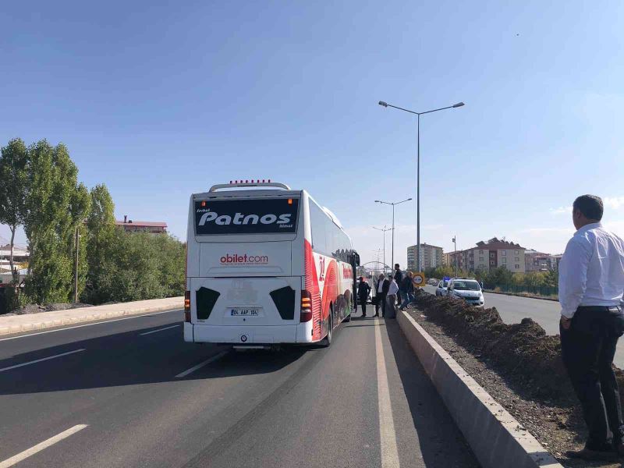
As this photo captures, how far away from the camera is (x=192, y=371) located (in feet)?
28.6

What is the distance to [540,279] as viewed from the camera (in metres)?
71.4

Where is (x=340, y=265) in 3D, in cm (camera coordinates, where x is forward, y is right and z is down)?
(1520, 90, 100)

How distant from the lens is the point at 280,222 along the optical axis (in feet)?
30.6

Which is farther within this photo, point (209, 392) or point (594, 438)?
point (209, 392)

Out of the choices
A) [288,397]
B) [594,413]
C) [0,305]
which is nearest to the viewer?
[594,413]

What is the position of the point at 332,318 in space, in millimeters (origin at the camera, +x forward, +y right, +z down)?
(12328, 528, 2163)

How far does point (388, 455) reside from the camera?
15.1 feet

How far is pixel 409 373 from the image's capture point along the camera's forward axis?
333 inches

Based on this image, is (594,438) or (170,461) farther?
(170,461)

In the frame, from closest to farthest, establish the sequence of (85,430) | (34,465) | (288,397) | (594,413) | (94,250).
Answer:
(594,413) → (34,465) → (85,430) → (288,397) → (94,250)

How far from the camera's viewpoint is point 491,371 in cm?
716

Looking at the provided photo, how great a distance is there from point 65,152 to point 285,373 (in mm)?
33415

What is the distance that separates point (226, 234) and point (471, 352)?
16.9 feet

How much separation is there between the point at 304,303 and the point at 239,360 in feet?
6.97

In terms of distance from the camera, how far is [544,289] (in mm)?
49281

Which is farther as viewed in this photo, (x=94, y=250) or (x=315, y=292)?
(x=94, y=250)

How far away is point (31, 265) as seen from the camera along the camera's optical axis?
32.2 metres

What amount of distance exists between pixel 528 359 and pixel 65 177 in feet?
117

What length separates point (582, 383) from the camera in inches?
144

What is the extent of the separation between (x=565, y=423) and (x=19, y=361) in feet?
32.5

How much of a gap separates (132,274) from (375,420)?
38.0 metres

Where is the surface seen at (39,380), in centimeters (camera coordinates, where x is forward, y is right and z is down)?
(800, -452, 243)
